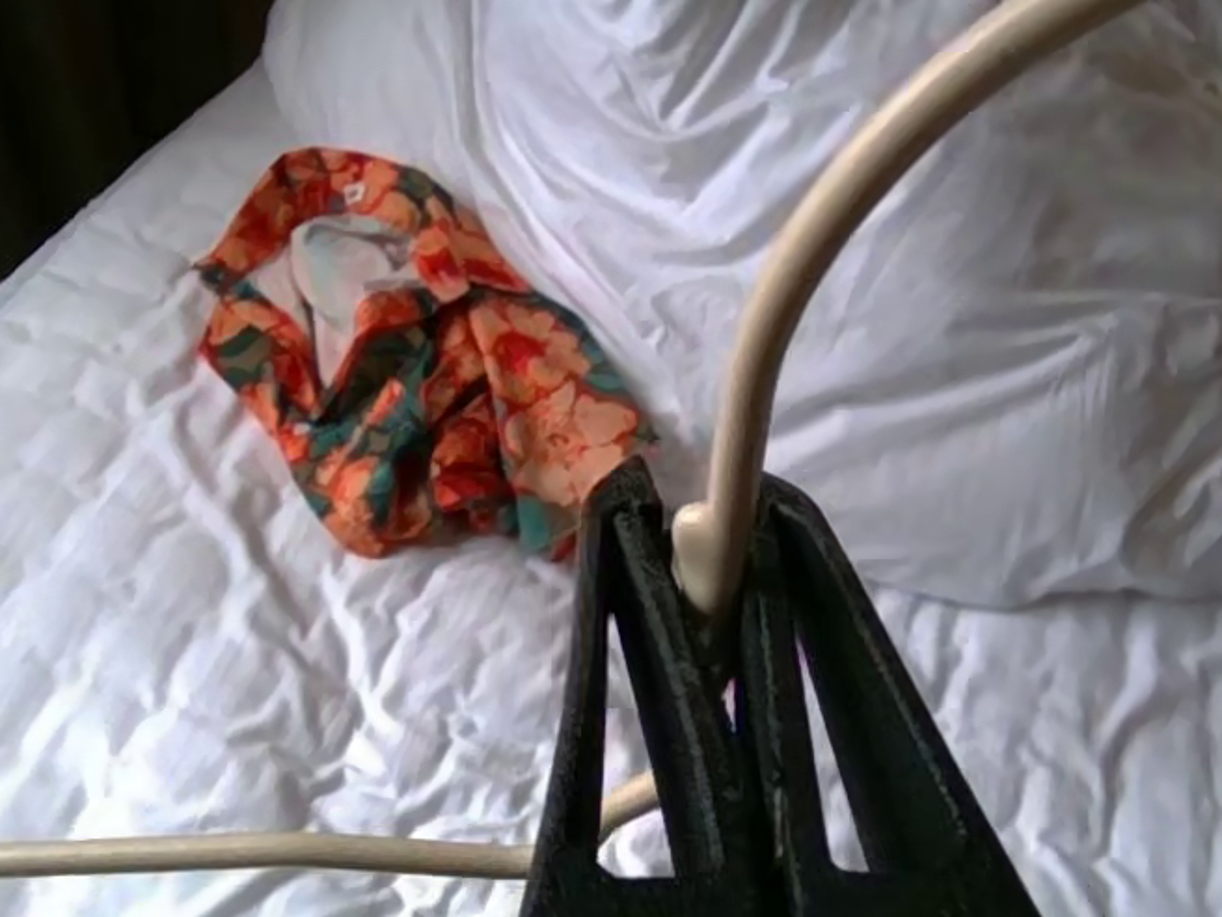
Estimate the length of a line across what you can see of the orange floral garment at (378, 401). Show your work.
True span ≈ 22.8 cm
Endpoints: (298, 484), (509, 269)
Apparent span = √((509 - 298)² + (484 - 269)²) = 301 px
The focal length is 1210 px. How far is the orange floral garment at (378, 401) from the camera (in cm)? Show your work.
Distance from the camera = focal length · true span / apparent span = 1210 · 22.8 / 301 = 91.7 cm
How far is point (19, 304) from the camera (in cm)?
99.7
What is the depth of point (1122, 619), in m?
0.91
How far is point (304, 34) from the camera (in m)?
1.10
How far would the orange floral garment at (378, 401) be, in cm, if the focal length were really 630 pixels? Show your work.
Distance from the camera = focal length · true span / apparent span = 630 · 22.8 / 301 = 47.7 cm
